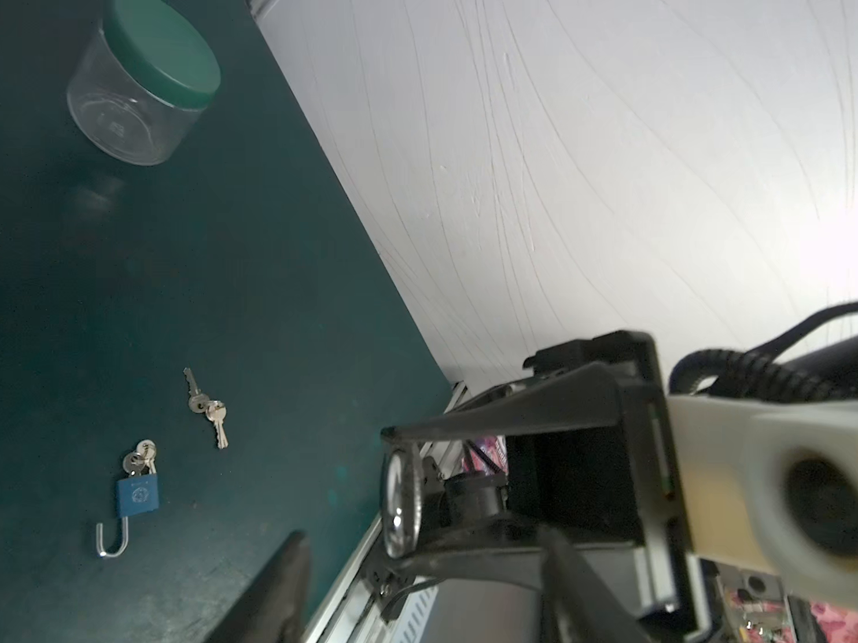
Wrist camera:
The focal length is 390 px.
Input: How far forward must the end effector still travel before its fingertips come level with the key @ column 215, row 410?
Output: 22.8 cm
Input: Can you tell how far the green lid is from the camera?
Output: 30.8 cm
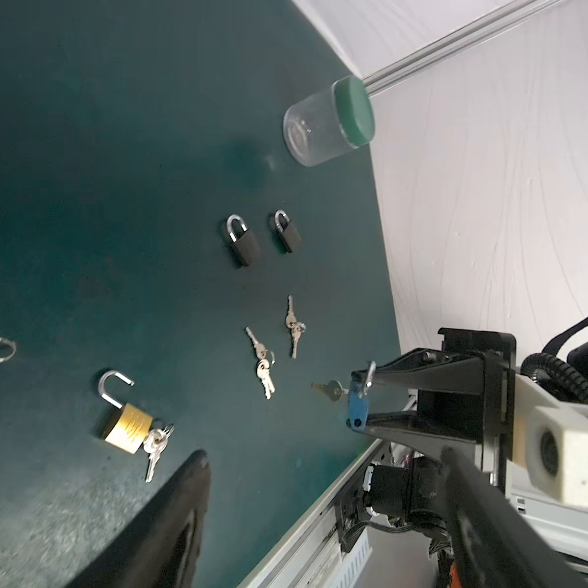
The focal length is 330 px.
Input: How far forward must the end effector still travel before its fingertips come level with the brass padlock @ column 129, row 425?
Output: 10.5 cm
Input: Can you tell how far the black padlock @ column 243, row 243 is from the camera?
Output: 35.6 cm
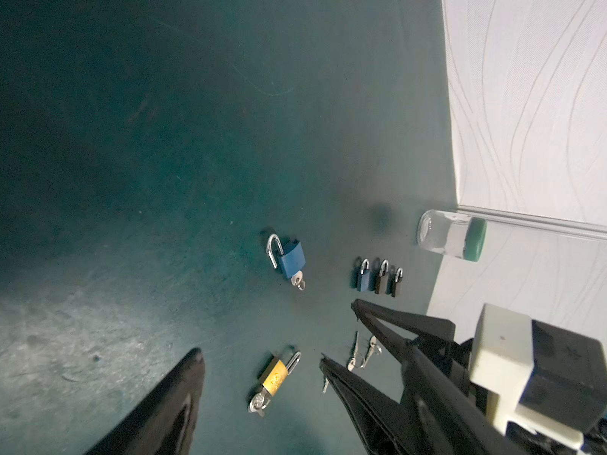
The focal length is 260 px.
Input: How far forward must the end effector still travel before its fingertips come level with the black padlock @ column 383, row 273?
Output: 27.3 cm
Input: Can you tell how far the small blue padlock @ column 292, row 261 is from the camera?
Output: 22.7 cm
